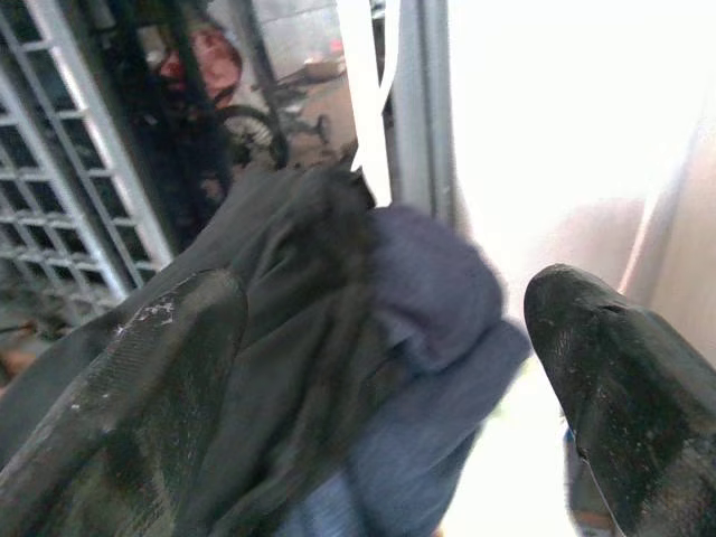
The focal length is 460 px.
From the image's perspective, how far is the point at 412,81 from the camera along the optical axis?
633 mm

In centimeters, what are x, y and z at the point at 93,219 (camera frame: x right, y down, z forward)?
(-63.8, -11.1, 107.2)

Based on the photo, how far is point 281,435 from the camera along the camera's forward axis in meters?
0.146

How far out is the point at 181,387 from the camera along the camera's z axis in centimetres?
6.8

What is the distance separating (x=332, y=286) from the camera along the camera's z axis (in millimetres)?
184

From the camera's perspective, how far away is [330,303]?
0.179 m

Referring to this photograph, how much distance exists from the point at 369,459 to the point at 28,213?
133.0 centimetres

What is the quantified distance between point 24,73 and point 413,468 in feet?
3.709

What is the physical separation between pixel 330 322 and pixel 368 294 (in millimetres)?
23

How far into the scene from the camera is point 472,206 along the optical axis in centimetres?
76.6

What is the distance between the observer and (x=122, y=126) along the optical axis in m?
0.929

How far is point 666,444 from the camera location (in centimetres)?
6.0

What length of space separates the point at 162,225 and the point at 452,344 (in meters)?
0.986

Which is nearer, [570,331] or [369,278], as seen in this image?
[570,331]

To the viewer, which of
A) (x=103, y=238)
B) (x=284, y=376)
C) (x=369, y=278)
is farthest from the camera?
(x=103, y=238)

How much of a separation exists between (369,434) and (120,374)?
0.117 m

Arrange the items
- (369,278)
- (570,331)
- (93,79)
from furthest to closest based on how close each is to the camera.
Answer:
(93,79)
(369,278)
(570,331)

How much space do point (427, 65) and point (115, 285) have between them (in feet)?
3.122

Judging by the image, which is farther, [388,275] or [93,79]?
[93,79]

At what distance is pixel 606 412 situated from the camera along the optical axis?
0.241 feet

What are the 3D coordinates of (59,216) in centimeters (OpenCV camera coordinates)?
(-75.2, -12.4, 112.2)

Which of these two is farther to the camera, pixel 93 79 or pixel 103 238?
pixel 103 238

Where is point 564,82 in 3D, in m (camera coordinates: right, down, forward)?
(0.263, -0.241, 0.594)
